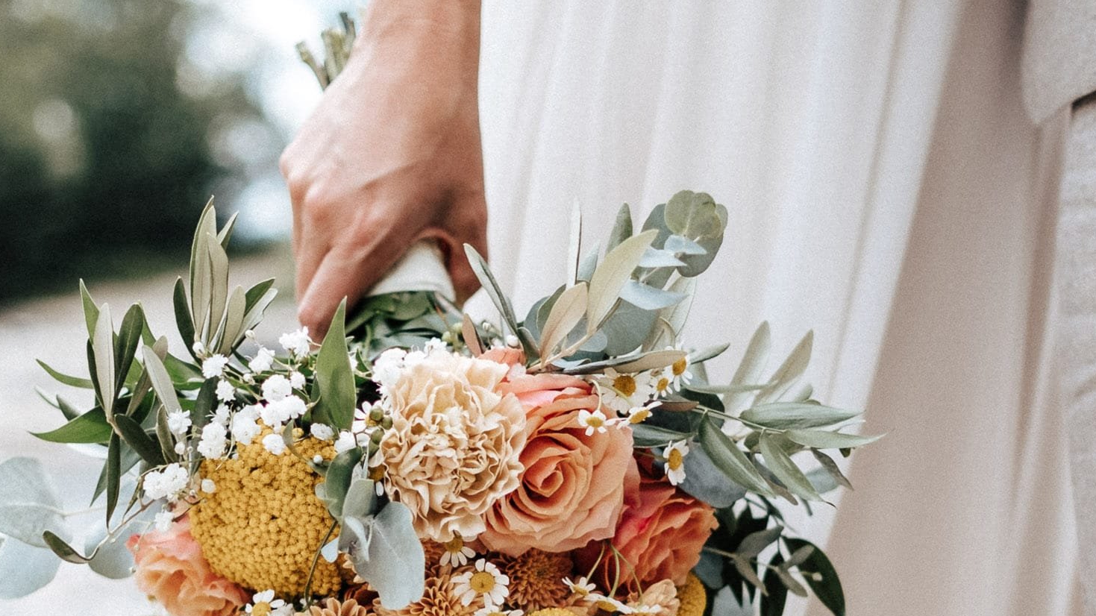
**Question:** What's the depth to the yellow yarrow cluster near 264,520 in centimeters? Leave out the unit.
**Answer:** 86.1

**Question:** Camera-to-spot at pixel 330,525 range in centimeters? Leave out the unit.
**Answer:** 87.0

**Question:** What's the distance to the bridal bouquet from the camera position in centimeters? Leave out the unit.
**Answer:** 86.3

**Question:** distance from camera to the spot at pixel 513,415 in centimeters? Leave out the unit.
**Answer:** 84.3

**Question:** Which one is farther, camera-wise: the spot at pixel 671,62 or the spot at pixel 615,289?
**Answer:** spot at pixel 671,62

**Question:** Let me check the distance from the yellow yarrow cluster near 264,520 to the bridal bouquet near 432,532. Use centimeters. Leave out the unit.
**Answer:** 7.2

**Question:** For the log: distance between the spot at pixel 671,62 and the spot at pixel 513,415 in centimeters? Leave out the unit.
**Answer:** 31.5

